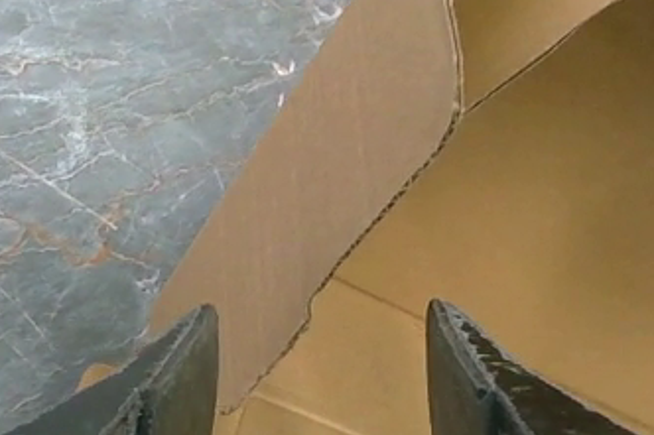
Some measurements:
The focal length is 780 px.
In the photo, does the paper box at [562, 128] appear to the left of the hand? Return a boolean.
False
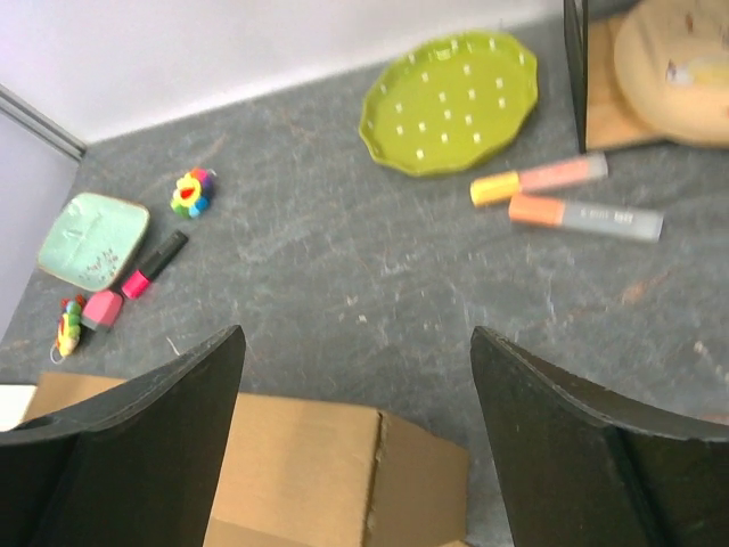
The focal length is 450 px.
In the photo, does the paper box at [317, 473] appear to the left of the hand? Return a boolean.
True
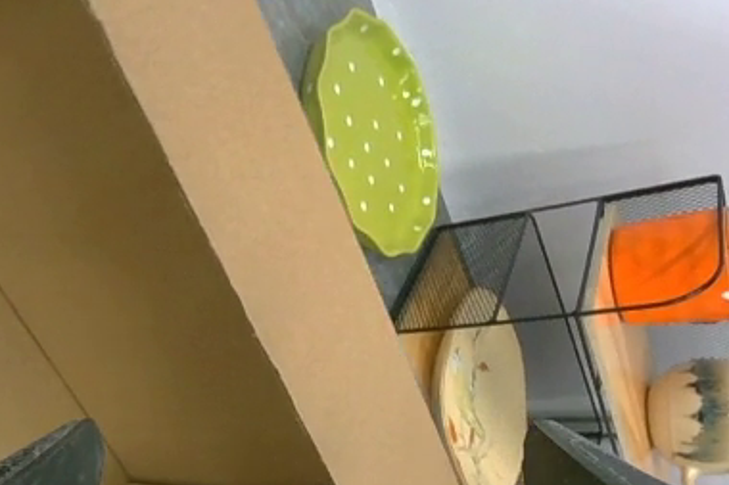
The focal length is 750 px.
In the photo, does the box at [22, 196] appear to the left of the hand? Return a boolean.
True
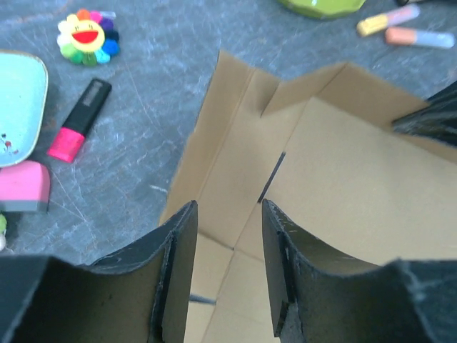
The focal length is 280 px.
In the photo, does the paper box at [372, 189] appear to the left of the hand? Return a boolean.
False
